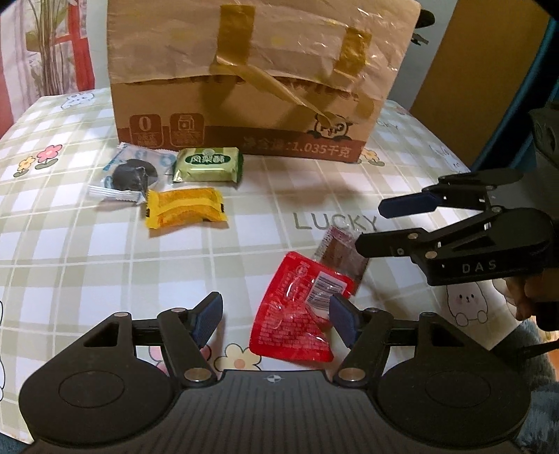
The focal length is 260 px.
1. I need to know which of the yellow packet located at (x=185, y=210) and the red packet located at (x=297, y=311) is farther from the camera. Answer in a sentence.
Between the yellow packet located at (x=185, y=210) and the red packet located at (x=297, y=311), the greater distance from the camera belongs to the yellow packet.
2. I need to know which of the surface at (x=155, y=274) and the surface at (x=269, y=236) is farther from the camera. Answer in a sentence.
Between the surface at (x=155, y=274) and the surface at (x=269, y=236), the greater distance from the camera belongs to the surface at (x=269, y=236).
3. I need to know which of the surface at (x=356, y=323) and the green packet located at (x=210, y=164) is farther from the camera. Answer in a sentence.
Between the surface at (x=356, y=323) and the green packet located at (x=210, y=164), the greater distance from the camera belongs to the green packet located at (x=210, y=164).
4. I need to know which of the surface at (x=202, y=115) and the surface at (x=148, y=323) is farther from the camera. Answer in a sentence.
Between the surface at (x=202, y=115) and the surface at (x=148, y=323), the greater distance from the camera belongs to the surface at (x=202, y=115).
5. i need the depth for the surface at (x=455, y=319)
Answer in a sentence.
From where the picture was taken, the surface at (x=455, y=319) is about 198 millimetres away.
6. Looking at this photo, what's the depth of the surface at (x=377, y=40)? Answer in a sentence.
The depth of the surface at (x=377, y=40) is 182 millimetres.
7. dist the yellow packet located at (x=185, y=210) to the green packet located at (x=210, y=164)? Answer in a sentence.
Measured in 3D, the distance from the yellow packet located at (x=185, y=210) to the green packet located at (x=210, y=164) is 58 millimetres.
